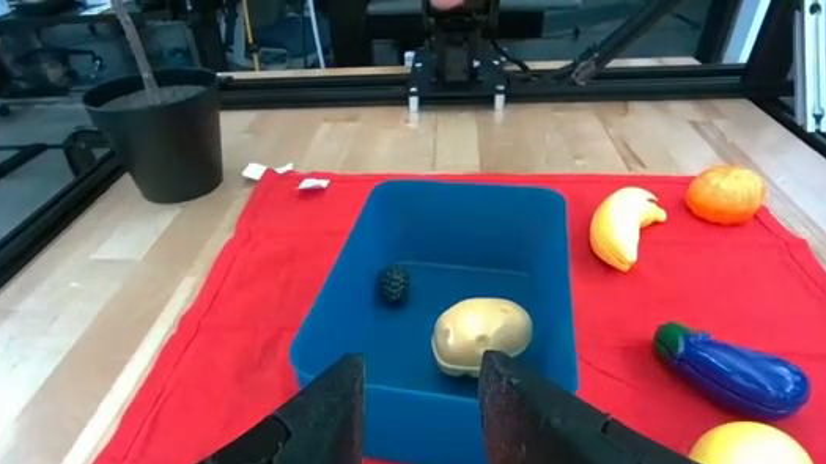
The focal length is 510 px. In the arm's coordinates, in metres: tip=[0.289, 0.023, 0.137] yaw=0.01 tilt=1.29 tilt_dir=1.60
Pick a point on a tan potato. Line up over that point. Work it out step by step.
Tan potato: at (483, 334)
Spot straight below the gripper: below the image
Offset right in the image ≈ 0.039 m
Offset up in the image ≈ 0.134 m
Image right, in the arm's axes = (cos(yaw), sin(yaw)) = (cos(0.01), sin(0.01)) = (1.000, 0.010)
Image up, in the arm's axes = (-sin(yaw), cos(yaw)) = (-0.010, 1.000)
Move = offset right × image right + offset up × image up = 0.039 × (1.000, 0.010) + 0.134 × (-0.010, 1.000) = (0.038, 0.134) m
New position = tip + move = (0.289, 0.023) + (0.038, 0.134) = (0.327, 0.157) m
Length of the move = √(0.038² + 0.134²) = 0.139 m
Lined up already (within 0.02 m)? 0.139 ≥ 0.02, so no
